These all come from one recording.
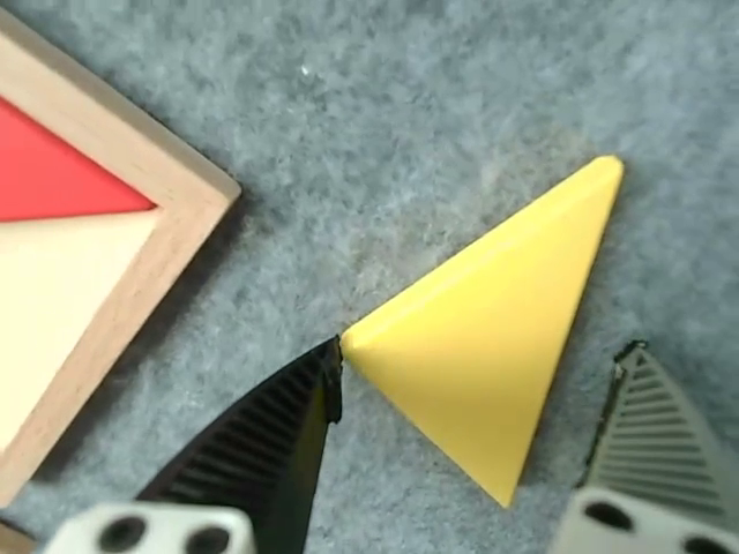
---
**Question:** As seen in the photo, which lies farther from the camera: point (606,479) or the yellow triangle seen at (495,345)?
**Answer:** the yellow triangle seen at (495,345)

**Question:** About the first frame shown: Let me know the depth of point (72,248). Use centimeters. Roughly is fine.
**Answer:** 11 cm

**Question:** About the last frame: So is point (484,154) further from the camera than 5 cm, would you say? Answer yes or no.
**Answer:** yes

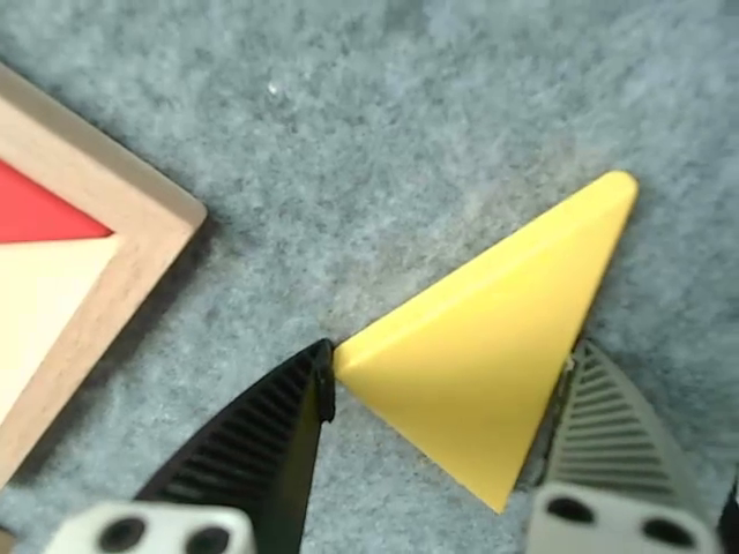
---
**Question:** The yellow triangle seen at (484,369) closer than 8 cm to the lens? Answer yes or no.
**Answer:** no

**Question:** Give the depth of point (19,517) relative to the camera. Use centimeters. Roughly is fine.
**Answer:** 16 cm

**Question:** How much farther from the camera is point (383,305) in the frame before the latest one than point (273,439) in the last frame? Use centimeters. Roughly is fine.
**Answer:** 2 cm

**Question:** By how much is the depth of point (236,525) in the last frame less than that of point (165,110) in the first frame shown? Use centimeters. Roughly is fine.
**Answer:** 3 cm

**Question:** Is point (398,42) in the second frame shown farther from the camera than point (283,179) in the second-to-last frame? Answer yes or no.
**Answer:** no

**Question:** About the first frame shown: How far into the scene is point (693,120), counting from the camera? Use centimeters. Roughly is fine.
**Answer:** 10 cm

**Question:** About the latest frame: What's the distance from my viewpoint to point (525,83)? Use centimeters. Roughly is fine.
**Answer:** 9 cm

